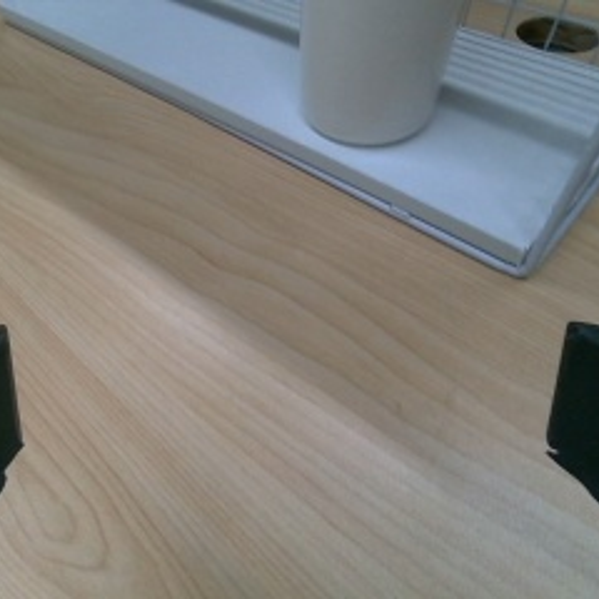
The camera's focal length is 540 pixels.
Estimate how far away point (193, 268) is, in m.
0.237
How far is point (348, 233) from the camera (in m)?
0.246
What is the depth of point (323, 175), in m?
0.265
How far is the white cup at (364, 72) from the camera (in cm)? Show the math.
Actual span ≈ 6.0 cm
Opposite edges: (303, 72), (443, 72)
Span in the image = 443 − 303 = 140 px
Distance = focal length × actual span / span in the image = 540 × 6.0 / 140 = 23.1 cm
